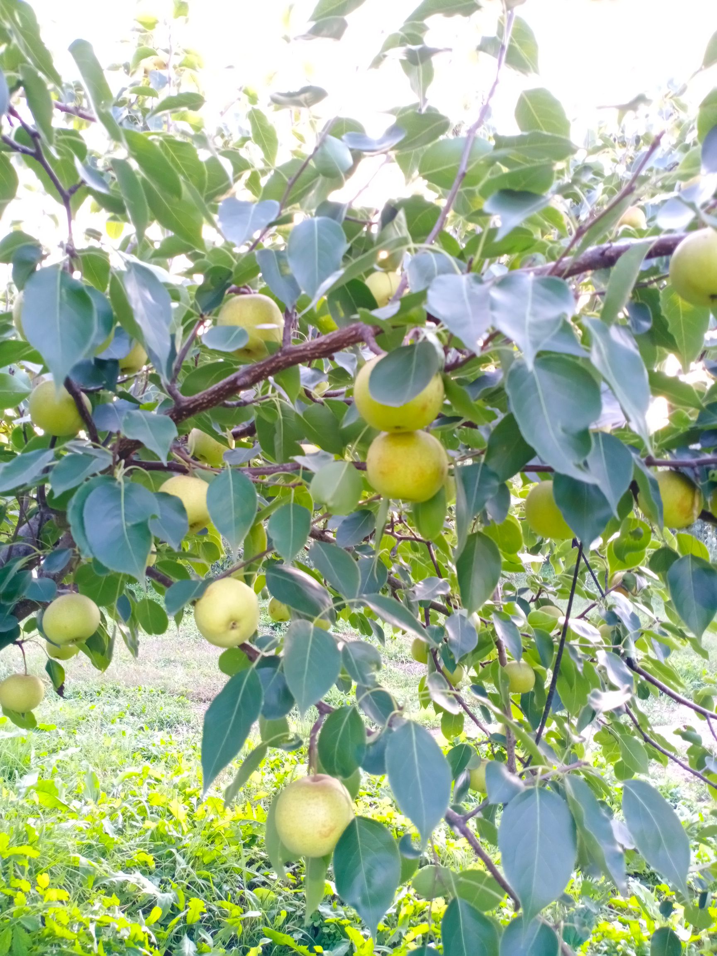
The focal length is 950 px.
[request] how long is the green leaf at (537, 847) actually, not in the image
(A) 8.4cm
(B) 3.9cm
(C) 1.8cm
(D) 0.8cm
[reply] A
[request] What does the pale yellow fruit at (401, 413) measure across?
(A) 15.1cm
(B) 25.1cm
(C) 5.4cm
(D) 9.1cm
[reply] C
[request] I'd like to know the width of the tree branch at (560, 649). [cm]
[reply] 0.5cm
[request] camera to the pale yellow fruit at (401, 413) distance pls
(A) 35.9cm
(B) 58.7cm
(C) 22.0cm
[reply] B
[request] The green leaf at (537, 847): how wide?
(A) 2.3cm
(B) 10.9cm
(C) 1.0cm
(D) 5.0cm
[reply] D
